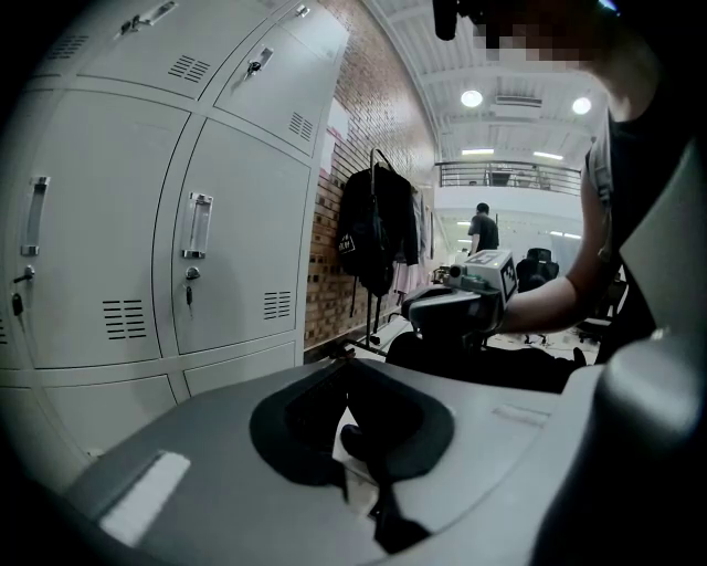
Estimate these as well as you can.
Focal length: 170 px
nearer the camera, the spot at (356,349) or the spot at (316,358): The spot at (316,358).
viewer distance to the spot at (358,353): 1.37 m.
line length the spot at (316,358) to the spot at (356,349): 0.38 m.
